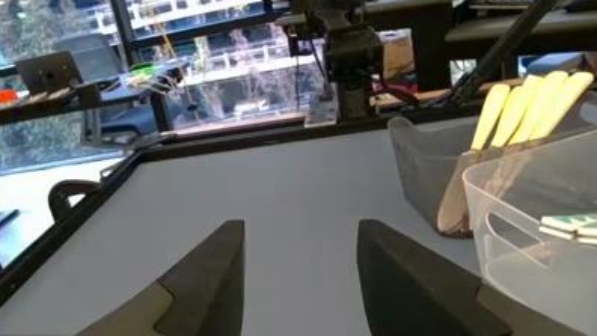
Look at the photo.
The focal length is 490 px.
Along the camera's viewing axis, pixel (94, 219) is 62.0 centimetres out.
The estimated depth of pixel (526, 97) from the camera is 52.7 centimetres.
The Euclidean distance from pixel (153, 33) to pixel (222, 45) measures 47.0 centimetres.
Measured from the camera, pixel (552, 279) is 31.2 centimetres away.
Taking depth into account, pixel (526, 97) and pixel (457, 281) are 50.4 centimetres apart.
